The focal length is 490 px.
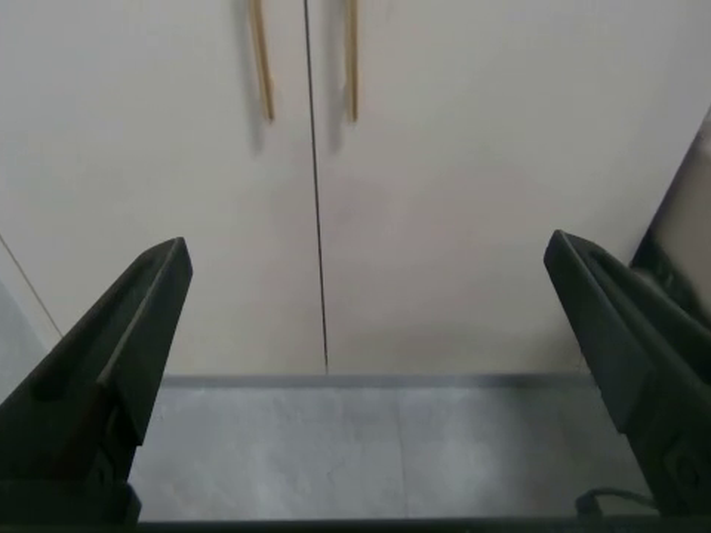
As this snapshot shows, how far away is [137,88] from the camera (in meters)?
0.451

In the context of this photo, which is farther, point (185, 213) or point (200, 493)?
point (200, 493)

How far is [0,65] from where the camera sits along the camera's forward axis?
1.412ft

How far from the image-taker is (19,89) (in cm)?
44.5

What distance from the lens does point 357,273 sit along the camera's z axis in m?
0.625

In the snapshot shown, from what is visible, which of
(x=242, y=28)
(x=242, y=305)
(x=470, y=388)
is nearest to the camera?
(x=242, y=28)

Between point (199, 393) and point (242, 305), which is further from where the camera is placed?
point (199, 393)

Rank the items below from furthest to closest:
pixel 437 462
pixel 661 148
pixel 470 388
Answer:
1. pixel 470 388
2. pixel 437 462
3. pixel 661 148

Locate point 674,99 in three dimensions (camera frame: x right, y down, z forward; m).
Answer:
(0.320, -0.167, 0.499)

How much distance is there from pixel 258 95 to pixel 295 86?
37mm

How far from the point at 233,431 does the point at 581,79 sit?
2.279 feet

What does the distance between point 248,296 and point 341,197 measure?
198 millimetres

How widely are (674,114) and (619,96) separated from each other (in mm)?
69

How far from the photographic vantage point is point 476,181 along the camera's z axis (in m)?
0.546

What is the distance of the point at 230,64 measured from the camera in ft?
1.452

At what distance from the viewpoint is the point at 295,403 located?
83.1cm

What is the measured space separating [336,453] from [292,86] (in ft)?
1.851

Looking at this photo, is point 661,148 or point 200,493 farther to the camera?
point 200,493

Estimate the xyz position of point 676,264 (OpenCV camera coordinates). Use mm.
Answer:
(381, -3, 590)

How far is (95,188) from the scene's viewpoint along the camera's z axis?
0.519 meters

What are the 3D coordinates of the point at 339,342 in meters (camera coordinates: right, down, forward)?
(-0.025, 0.112, 0.716)

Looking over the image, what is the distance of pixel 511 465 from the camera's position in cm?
75.9

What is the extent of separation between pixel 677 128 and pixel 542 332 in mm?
323
